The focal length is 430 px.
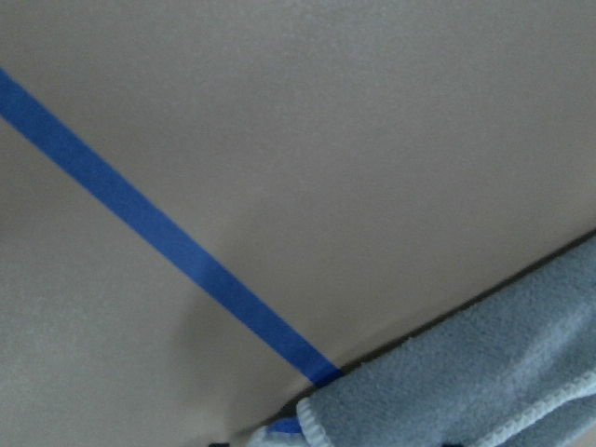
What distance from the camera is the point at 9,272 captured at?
0.424 feet

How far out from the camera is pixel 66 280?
0.436 ft

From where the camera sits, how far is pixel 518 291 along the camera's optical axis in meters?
0.164

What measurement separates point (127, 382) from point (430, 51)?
14.8cm

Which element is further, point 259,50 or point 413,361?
point 413,361

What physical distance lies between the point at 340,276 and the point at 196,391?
65mm

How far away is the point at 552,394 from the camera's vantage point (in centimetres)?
16.2

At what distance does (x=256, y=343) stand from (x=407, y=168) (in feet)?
0.262

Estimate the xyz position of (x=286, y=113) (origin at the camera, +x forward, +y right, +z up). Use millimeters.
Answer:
(134, -4, 34)

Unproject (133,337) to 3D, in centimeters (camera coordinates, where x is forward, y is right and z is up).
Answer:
(14.2, -5.4, -3.8)

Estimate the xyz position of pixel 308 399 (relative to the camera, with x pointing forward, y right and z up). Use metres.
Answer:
(0.157, 0.003, -0.065)

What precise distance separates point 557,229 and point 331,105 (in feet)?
0.331

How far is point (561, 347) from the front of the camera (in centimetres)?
16.3

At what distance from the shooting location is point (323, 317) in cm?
15.4

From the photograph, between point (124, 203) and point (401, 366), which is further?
point (401, 366)

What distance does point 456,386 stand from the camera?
6.19 inches

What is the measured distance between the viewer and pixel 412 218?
15.1 centimetres

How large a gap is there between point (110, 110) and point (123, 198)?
0.085 feet

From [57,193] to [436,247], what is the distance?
0.126 m

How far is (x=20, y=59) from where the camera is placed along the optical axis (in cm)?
11.7

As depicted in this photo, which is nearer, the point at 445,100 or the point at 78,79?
the point at 78,79
